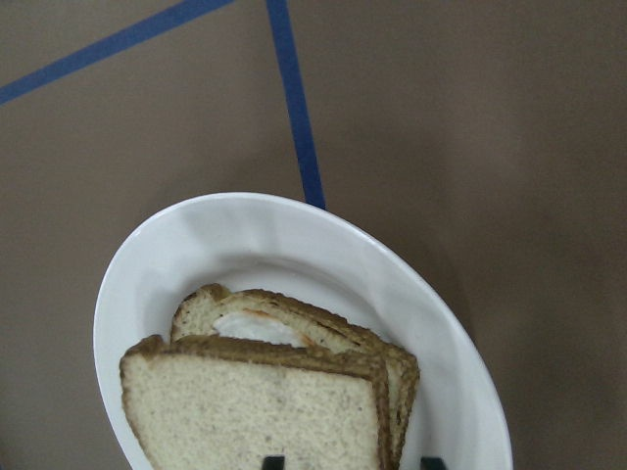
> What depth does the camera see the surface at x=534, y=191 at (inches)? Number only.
6.8
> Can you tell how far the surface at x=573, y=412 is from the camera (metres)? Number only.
0.185
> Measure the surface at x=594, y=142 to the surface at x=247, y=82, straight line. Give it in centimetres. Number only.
14.9
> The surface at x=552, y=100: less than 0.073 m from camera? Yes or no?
No
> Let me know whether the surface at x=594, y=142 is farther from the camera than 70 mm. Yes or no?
Yes
